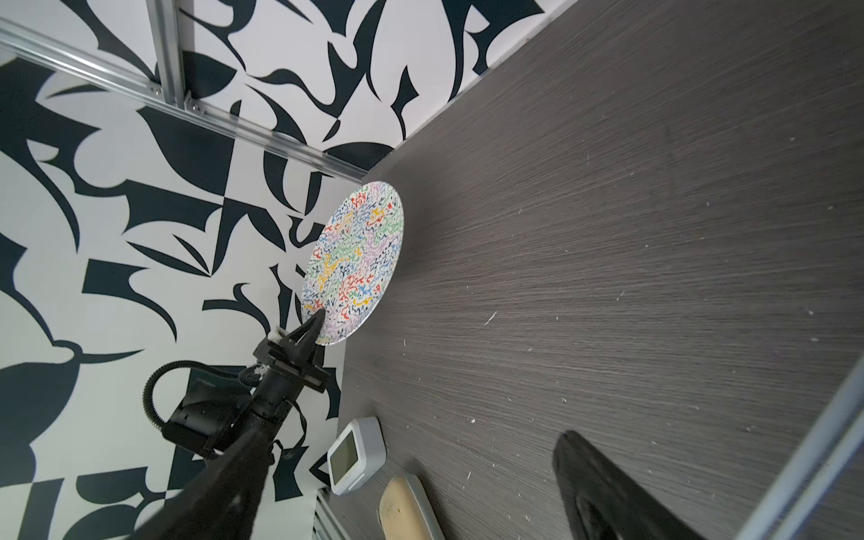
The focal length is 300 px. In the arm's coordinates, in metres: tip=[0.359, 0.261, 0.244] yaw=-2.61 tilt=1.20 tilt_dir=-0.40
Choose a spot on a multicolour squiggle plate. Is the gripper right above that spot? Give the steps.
Multicolour squiggle plate: at (355, 255)
Where the gripper would land: (681, 418)
Offset right in the picture ≈ -0.322 m
Offset up in the picture ≈ 0.212 m
Picture right, in the arm's axes = (cos(yaw), sin(yaw)) = (cos(-2.61), sin(-2.61)) = (-0.862, -0.507)
Picture up, in the arm's axes = (-sin(yaw), cos(yaw)) = (0.507, -0.862)
Move = offset right × picture right + offset up × picture up = -0.322 × (-0.862, -0.507) + 0.212 × (0.507, -0.862) = (0.385, -0.019) m
Goal = tip + move = (0.359, 0.261) + (0.385, -0.019) = (0.744, 0.242) m
Distance to move = √(0.385² + (-0.019)²) = 0.385 m
Lined up (within 0.02 m)? 0.385 ≥ 0.02, so no
